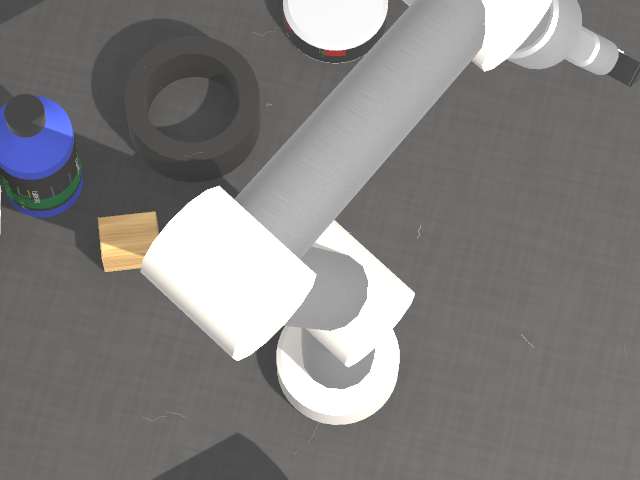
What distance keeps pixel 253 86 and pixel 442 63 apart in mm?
380

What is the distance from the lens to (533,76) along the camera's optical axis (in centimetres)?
208.8

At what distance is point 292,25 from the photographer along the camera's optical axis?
2.067 m

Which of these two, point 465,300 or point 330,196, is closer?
point 330,196

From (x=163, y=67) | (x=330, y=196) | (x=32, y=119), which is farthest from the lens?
(x=163, y=67)

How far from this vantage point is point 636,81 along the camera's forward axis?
1.992 m

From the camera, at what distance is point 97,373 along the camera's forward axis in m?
2.005

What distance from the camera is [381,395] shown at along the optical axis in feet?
6.450

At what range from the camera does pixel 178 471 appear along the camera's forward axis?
1.979m

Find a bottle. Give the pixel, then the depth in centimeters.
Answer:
[38, 156], 194.4 centimeters

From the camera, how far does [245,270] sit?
1.520m

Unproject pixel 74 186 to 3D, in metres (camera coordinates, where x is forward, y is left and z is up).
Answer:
(2.026, 0.193, 0.042)

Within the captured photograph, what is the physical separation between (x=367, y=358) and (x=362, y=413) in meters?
0.064

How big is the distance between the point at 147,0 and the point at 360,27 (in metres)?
0.181

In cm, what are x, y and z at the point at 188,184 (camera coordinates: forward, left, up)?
(205.6, 10.5, 4.4)

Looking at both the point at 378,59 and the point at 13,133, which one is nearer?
the point at 378,59

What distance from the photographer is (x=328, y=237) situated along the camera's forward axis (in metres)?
1.810

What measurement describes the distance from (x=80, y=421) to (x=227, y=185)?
0.224 meters
